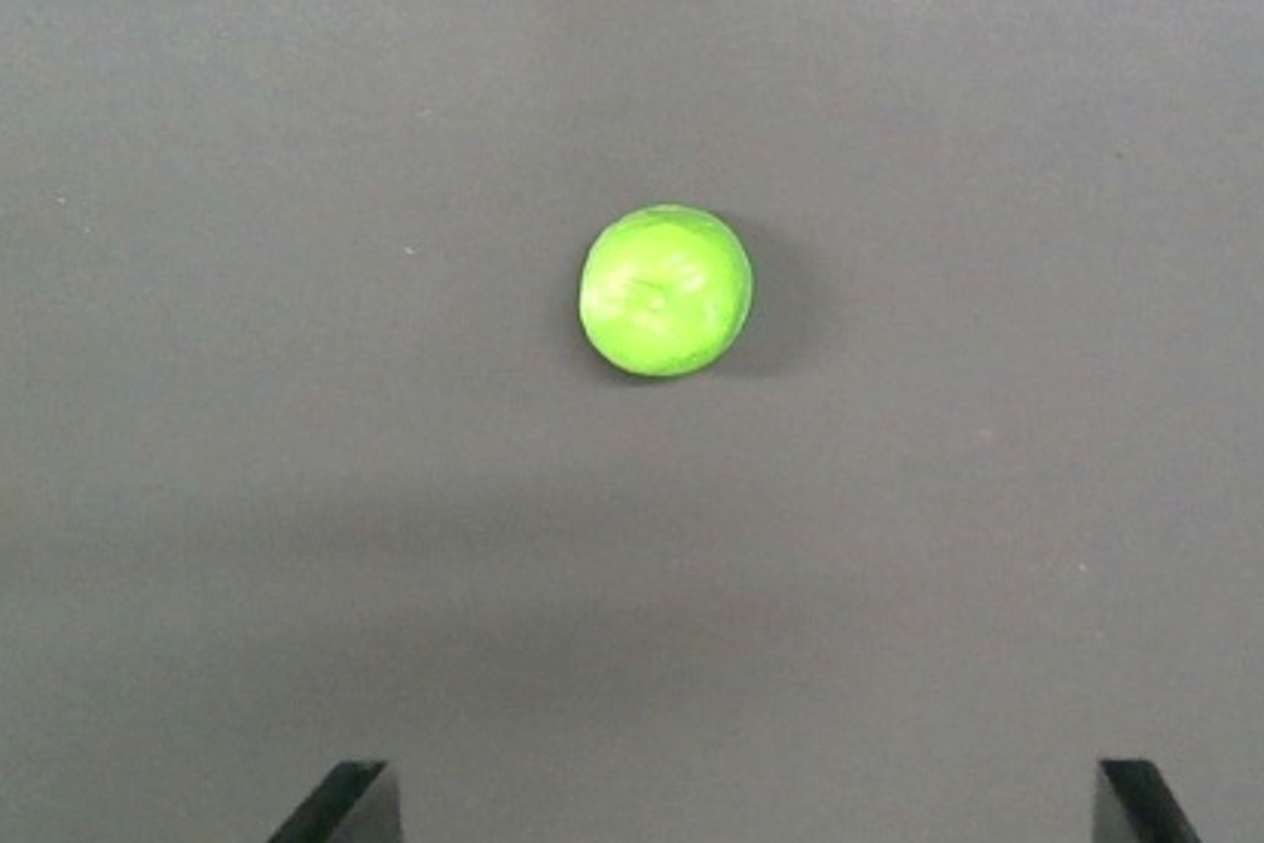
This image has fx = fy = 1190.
the apple near (x=667, y=291) distance from lens (cm)	49.6
width of the apple near (x=667, y=291) in scene (cm)	7.5
